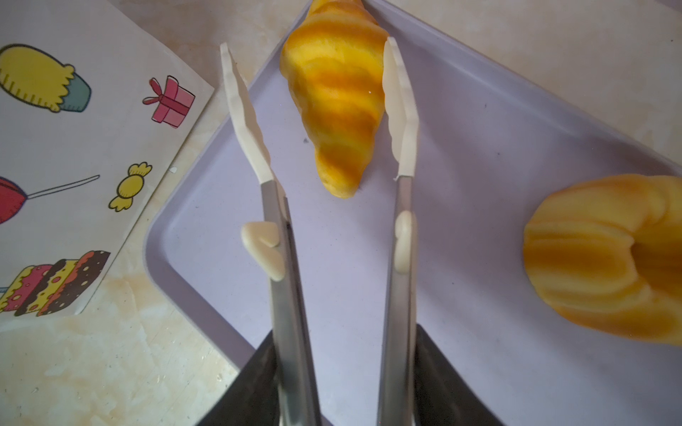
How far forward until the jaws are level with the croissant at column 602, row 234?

0.043 metres

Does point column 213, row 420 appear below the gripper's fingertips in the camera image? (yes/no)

yes

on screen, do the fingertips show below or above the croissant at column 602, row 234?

below

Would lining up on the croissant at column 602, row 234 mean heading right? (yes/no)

yes

